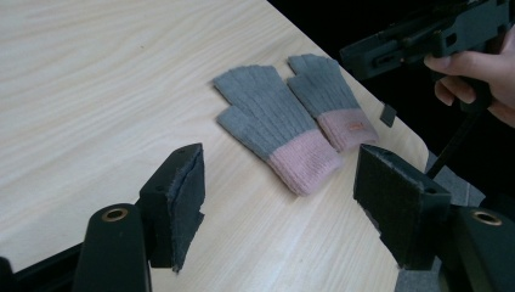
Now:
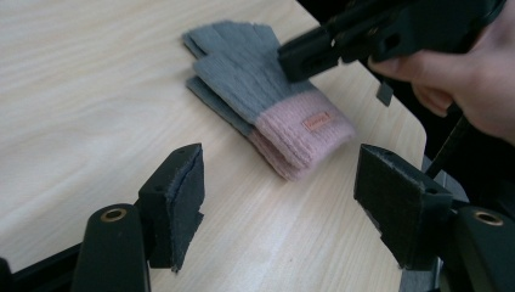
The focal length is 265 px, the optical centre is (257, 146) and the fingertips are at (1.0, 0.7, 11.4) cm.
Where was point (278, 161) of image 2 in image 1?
[291, 180]
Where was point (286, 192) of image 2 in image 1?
[297, 206]
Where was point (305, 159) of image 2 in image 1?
[313, 177]
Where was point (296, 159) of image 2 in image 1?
[306, 178]
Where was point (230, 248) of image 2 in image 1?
[253, 250]
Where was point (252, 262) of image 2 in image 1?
[270, 261]
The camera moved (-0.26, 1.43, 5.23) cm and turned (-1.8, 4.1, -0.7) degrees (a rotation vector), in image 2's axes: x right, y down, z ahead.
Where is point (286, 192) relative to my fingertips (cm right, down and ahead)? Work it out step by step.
Same point in image 1: (297, 206)
Lens distortion: small
Corrected for the turn = (297, 206) rotated by (1.8, -4.1, 0.7) degrees = (277, 197)
Parallax in x = 277 - 286 = -9 px, too small to triangulate
Estimated depth ~ 20.4 cm
Right of the camera = (x - centre x) * depth / focal length = (286 - 257) * 20.4 / 265 = 2.2 cm
Down from the camera = (y - centre y) * depth / focal length = (192 - 146) * 20.4 / 265 = 3.5 cm
Offset = (right, down, depth) - fingertips = (2.2, 3.5, 20.4) - (1.0, 0.7, 11.4) = (1.2, 2.8, 9.0) cm
Is that point where the fingertips would close? no
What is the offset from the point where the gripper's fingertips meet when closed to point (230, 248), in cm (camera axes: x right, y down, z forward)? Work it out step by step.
Same point in image 1: (253, 250)
Lens distortion: small
Corrected for the turn = (253, 250) rotated by (1.8, -4.1, 0.7) degrees = (233, 241)
Parallax in y = 241 - 248 = -7 px, too small to triangulate
Estimated depth ~ 16.5 cm
Right of the camera = (x - centre x) * depth / focal length = (230 - 257) * 16.5 / 265 = -1.7 cm
Down from the camera = (y - centre y) * depth / focal length = (248 - 146) * 16.5 / 265 = 6.4 cm
Offset = (right, down, depth) - fingertips = (-1.7, 6.4, 16.5) - (1.0, 0.7, 11.4) = (-2.7, 5.7, 5.1) cm
Is that point where the fingertips would close? no
